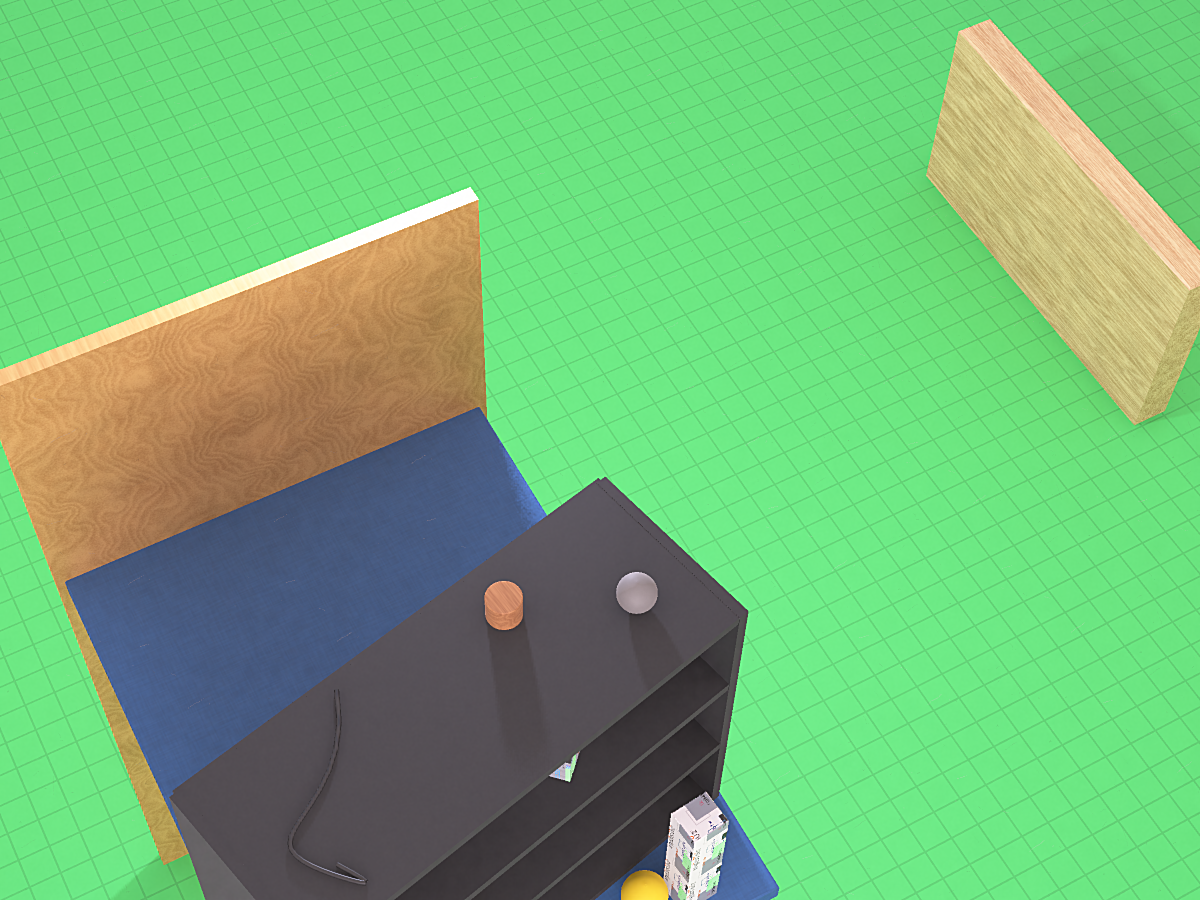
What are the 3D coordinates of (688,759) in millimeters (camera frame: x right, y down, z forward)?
(94, 330, 2200)

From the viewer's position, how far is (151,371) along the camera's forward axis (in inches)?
89.09

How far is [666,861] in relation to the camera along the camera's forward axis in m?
2.218

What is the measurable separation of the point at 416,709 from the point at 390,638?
80 mm

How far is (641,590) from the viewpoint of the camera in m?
1.959

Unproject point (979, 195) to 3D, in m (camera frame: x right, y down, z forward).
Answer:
(0.708, -0.475, 3.849)

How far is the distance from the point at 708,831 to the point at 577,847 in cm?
14.0

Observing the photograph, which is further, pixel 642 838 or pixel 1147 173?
pixel 1147 173

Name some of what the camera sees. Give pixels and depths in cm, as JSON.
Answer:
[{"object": "cylinder", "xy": [503, 605], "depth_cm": 195.3}]

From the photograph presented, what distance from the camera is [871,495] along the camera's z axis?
3.586m

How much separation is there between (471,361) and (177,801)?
83.9 centimetres

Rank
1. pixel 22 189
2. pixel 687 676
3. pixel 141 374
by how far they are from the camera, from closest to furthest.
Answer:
pixel 687 676
pixel 141 374
pixel 22 189

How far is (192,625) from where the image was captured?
2450 millimetres

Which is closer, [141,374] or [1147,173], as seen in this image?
[141,374]

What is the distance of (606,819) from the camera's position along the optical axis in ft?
7.084

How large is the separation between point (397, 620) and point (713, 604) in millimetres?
584

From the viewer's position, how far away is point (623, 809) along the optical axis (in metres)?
2.166

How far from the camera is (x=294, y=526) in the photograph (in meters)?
2.531
